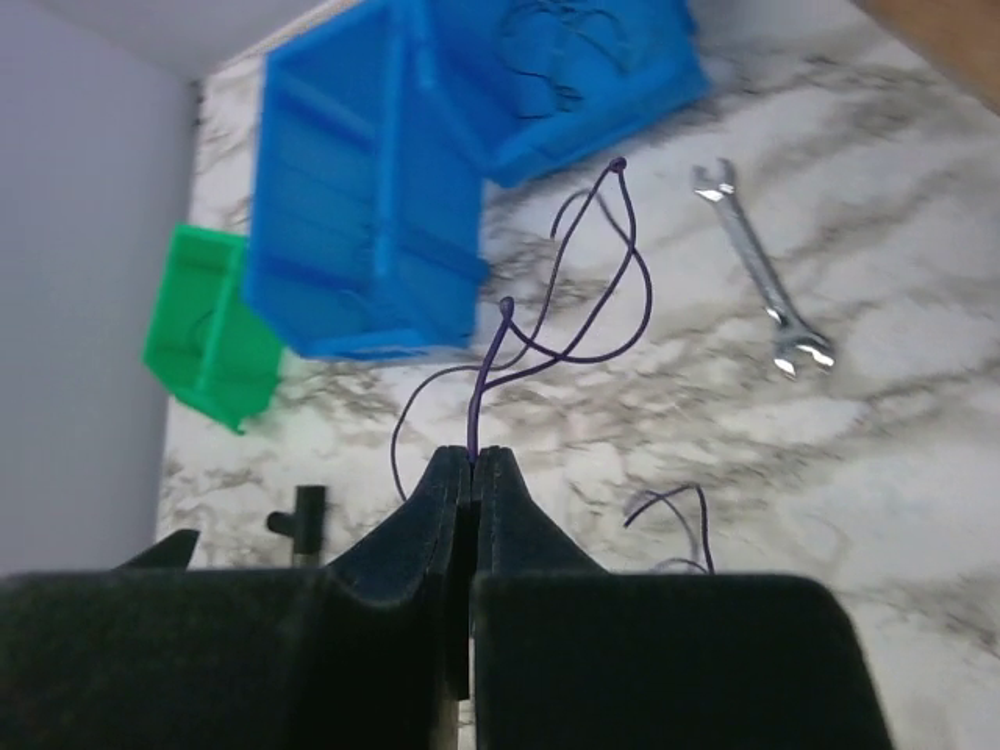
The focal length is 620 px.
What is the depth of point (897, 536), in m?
0.31
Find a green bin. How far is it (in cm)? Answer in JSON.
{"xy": [213, 352], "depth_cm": 52.7}
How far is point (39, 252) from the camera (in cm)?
64.5
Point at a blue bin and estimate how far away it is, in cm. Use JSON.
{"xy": [346, 113], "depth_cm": 51.9}
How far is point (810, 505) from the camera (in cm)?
33.5
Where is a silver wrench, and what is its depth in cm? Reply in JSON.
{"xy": [792, 335], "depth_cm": 35.0}
